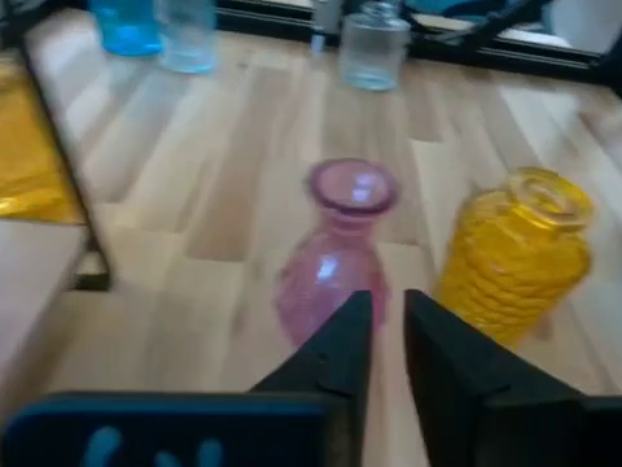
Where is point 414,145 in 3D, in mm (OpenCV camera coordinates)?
(100, -84, 398)

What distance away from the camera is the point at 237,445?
3.6 cm

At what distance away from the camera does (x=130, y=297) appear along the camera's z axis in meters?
0.257

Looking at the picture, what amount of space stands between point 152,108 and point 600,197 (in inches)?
16.77

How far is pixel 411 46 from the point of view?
538 millimetres

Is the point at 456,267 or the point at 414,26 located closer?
the point at 456,267

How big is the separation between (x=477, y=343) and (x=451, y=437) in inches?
0.65

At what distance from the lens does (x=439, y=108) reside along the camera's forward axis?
1.497 feet

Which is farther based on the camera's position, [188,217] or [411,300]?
[188,217]

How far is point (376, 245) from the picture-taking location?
301 millimetres

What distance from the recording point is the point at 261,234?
0.302 metres

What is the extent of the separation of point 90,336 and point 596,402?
252 millimetres

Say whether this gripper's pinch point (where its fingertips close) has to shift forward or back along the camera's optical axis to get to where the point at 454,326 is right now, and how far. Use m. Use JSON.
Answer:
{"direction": "back", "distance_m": 0.028}

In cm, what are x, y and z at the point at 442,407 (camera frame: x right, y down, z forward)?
(2.4, 3.1, 7.3)

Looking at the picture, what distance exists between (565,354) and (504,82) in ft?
1.315

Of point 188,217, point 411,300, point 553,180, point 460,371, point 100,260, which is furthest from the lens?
point 188,217

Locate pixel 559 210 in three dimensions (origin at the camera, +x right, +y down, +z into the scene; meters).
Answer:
(0.120, -0.011, 0.191)

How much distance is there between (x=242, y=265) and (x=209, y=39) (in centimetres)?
28.9

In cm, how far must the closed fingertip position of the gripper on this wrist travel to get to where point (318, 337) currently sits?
3.7

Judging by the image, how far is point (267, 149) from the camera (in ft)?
1.221

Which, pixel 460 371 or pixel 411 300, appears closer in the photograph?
pixel 460 371

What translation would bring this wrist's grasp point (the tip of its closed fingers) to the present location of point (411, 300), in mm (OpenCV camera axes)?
(3, -4, -10)

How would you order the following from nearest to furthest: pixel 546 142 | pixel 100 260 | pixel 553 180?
pixel 553 180 → pixel 100 260 → pixel 546 142

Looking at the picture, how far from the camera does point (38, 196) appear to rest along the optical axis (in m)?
0.283

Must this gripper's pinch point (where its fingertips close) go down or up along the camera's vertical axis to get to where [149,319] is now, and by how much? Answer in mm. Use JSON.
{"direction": "down", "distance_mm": 29}

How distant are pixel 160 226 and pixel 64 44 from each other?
0.308 meters

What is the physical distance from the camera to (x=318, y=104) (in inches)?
17.23
